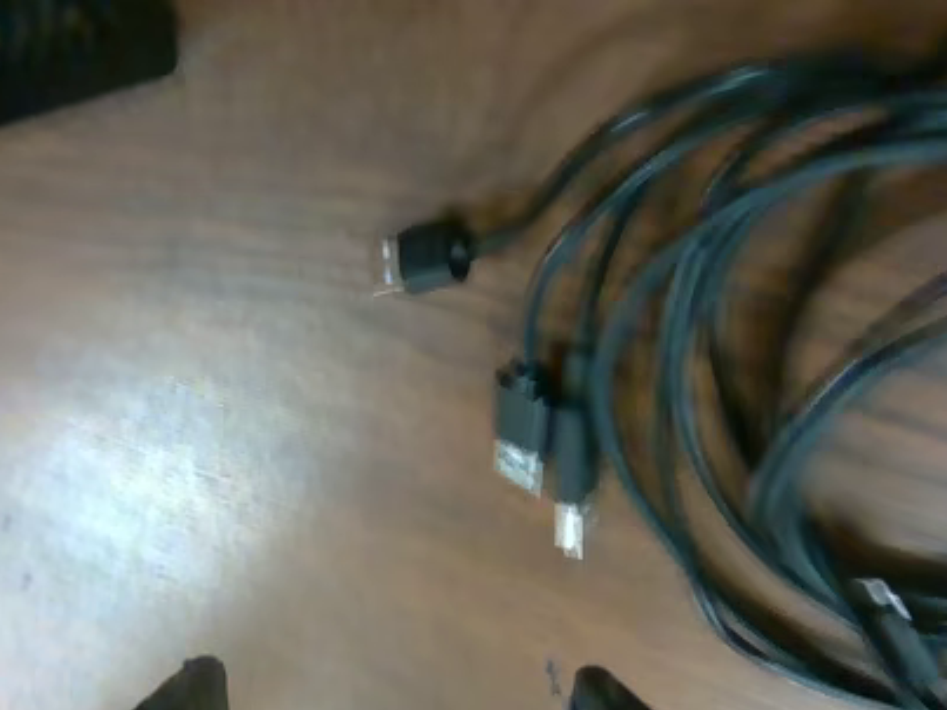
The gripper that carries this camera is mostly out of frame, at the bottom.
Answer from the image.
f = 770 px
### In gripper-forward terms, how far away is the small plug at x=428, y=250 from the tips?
4.2 in

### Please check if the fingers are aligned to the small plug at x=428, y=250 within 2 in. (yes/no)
Yes

